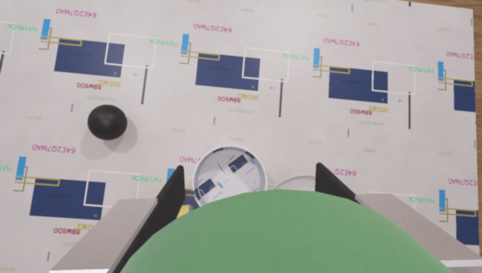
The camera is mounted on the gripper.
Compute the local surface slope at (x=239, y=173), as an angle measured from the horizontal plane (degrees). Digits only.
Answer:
0
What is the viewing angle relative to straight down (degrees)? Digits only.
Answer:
8
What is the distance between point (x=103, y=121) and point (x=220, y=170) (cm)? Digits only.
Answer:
23
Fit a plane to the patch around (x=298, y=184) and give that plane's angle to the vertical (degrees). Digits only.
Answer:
77
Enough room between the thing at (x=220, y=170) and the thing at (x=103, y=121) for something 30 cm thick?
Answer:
no
